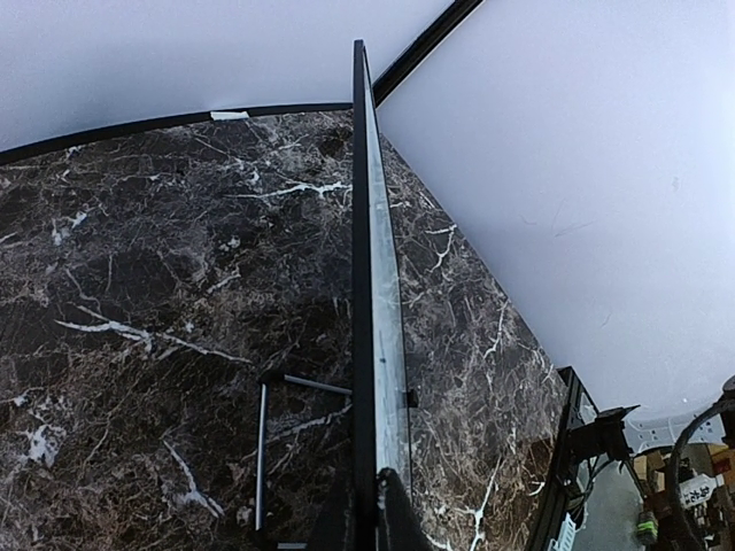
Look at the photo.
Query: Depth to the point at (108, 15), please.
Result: 9.7 in
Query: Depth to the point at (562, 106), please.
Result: 23.7 in
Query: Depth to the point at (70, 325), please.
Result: 9.6 in
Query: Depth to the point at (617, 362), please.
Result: 27.7 in
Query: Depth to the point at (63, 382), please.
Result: 8.7 in
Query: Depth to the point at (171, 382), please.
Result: 11.0 in
